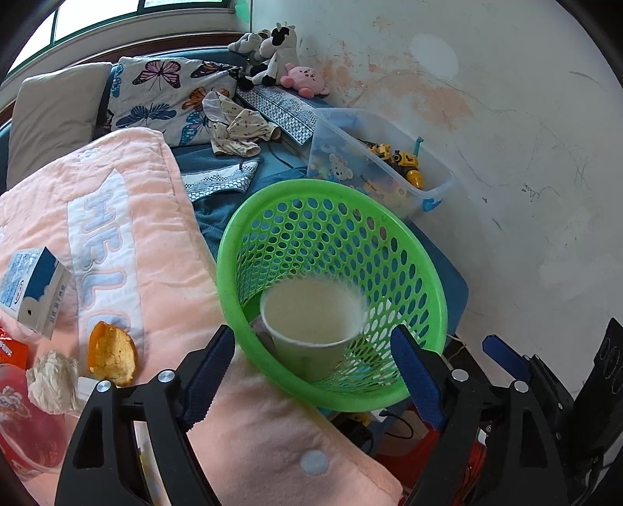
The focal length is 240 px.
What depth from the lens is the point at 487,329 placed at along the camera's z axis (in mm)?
756

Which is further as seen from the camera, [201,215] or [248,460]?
[201,215]

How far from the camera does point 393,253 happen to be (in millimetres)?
338

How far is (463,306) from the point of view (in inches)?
27.84

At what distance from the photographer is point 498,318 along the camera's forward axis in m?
0.703

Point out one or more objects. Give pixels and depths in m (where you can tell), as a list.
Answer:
- cup [312, 331]
- basket [436, 288]: 0.285 m
- tissue [53, 380]

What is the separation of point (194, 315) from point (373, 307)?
11.13 inches

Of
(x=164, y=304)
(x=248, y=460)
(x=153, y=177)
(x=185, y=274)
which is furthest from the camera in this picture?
(x=153, y=177)

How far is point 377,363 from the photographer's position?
284 mm

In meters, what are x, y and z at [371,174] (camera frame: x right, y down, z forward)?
(0.162, -0.243, 0.600)

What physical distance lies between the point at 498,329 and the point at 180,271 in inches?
41.17

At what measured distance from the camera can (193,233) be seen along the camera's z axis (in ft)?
0.750

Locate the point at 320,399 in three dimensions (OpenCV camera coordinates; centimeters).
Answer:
(0.7, 10.0, 15.9)

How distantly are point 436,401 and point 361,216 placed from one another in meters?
0.296

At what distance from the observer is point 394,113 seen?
2.354 ft

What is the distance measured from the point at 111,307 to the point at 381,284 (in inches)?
14.01

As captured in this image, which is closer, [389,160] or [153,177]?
[153,177]

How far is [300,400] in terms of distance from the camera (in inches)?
6.48
